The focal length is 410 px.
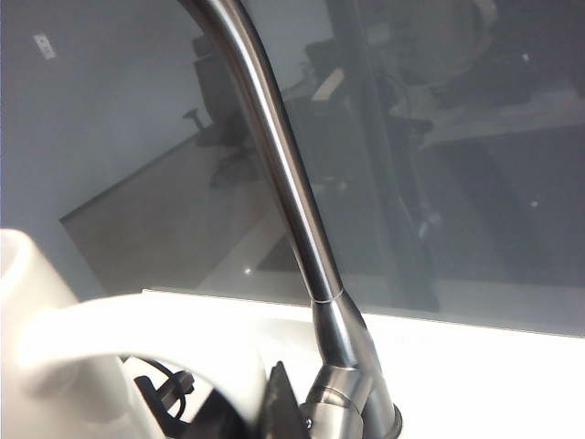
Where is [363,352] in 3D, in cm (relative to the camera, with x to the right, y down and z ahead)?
(4.7, 9.7, 30.0)

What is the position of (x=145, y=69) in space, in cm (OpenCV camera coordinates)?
(-12.4, -12.2, 34.2)

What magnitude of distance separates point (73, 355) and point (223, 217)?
0.321m

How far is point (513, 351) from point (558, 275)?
68mm

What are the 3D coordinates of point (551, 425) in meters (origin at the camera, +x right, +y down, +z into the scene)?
(0.184, 0.150, 0.300)

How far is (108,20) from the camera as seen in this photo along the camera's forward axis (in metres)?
0.334

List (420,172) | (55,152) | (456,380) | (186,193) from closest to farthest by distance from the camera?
(420,172), (456,380), (186,193), (55,152)

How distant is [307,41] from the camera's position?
270 millimetres

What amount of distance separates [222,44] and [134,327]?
0.567 ft

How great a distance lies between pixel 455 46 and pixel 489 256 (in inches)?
5.80

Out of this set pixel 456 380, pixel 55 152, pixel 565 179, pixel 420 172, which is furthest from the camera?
pixel 55 152

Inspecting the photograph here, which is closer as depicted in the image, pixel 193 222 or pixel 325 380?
pixel 325 380

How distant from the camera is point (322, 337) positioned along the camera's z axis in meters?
0.297

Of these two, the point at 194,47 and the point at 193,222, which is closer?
the point at 194,47

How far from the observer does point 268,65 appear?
0.731ft

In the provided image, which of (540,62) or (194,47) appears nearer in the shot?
(540,62)

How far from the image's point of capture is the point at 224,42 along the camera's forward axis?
0.209 metres

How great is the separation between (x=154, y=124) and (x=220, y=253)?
0.140 metres

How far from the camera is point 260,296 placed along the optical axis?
1.439ft

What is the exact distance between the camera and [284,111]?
0.237 meters

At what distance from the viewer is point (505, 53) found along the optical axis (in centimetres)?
22.8

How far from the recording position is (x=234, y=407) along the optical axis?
0.080 metres

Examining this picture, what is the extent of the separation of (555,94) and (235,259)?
0.300 metres
